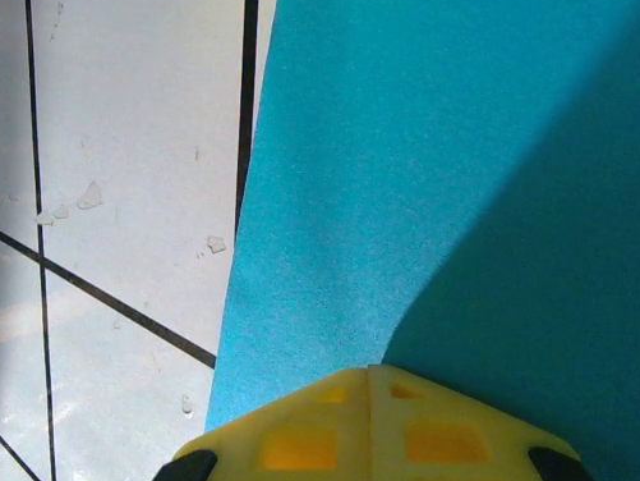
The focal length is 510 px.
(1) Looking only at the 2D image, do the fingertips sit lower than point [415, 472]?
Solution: No.
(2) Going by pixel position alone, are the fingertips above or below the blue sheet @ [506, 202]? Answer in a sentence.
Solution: In the shot, the fingertips are below the blue sheet @ [506, 202].
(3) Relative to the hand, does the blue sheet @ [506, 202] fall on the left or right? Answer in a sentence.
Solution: In this image, the blue sheet @ [506, 202] sits on the gripper's right.
